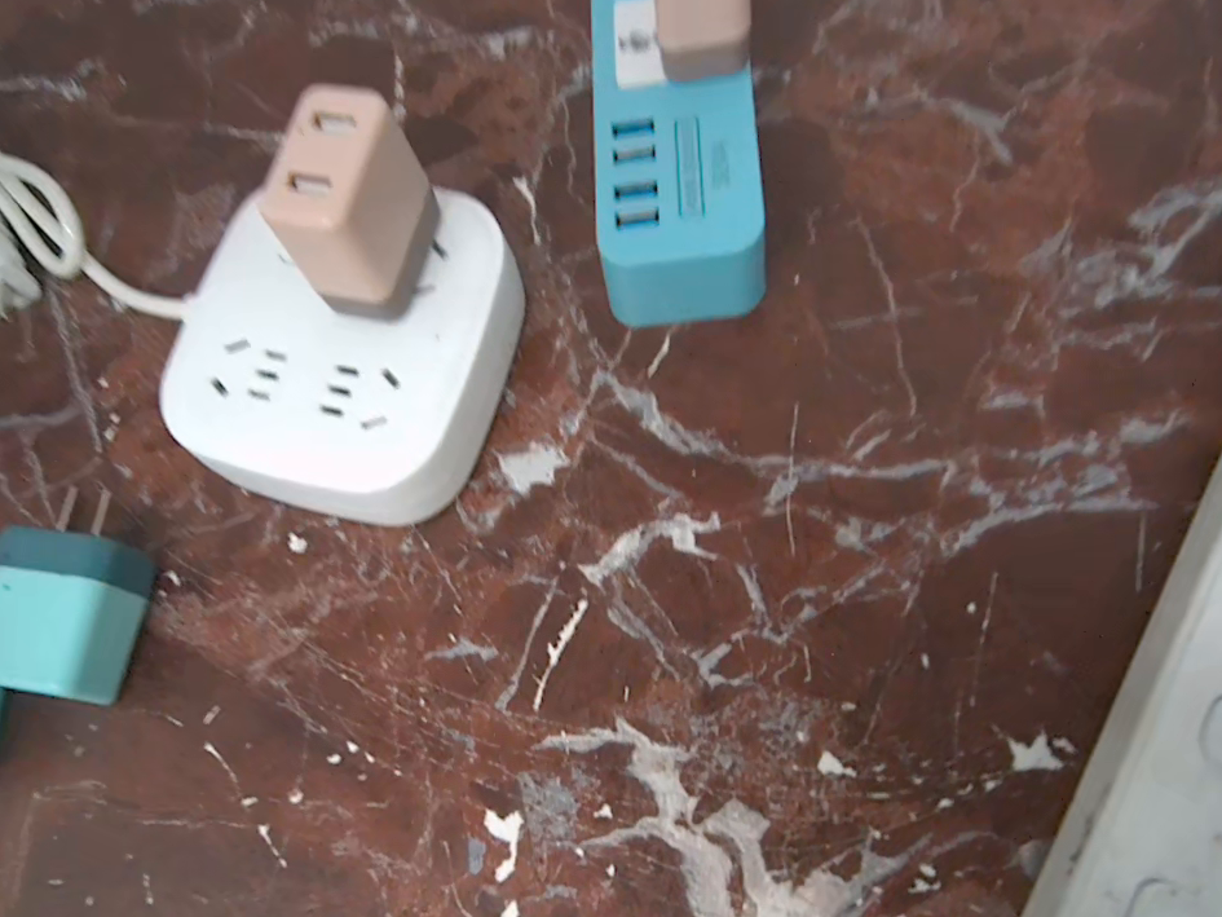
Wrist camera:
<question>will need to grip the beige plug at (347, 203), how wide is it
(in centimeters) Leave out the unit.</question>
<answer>4.7</answer>
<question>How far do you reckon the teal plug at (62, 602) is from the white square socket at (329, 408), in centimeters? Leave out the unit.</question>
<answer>9.4</answer>
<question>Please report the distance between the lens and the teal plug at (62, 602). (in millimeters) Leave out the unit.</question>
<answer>257</answer>
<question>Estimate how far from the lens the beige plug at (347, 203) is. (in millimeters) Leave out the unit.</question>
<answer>223</answer>
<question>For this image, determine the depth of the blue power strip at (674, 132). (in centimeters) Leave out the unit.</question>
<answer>26.6</answer>
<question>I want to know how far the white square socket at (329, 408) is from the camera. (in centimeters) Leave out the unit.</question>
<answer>25.7</answer>
